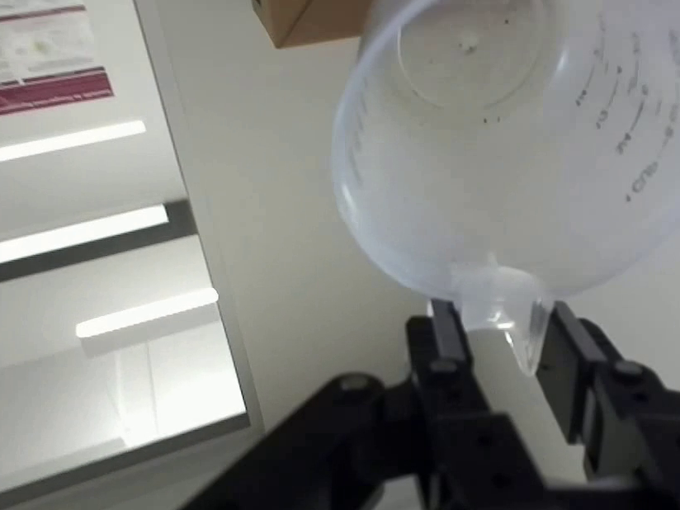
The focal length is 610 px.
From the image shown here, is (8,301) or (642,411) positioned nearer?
(642,411)

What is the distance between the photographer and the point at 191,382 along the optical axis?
147.4cm

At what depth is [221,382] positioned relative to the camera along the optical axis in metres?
1.50

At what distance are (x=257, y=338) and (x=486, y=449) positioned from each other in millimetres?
1158

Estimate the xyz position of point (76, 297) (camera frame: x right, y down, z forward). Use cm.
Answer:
(-54.4, 8.9, 129.8)

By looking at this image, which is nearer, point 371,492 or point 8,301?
point 371,492

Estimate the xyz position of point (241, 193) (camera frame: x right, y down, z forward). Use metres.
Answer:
(-0.158, -0.099, 0.996)

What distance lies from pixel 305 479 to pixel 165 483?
4.893ft

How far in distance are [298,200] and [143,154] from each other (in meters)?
0.32

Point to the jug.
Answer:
(425,193)

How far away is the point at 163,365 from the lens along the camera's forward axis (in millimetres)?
1446

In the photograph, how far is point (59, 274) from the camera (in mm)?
1262

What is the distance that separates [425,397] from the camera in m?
0.12

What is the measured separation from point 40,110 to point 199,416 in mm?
797

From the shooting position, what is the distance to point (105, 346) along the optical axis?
1373 mm

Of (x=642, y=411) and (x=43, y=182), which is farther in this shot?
(x=43, y=182)

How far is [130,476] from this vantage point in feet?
4.71

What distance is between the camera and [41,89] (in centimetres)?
99.3
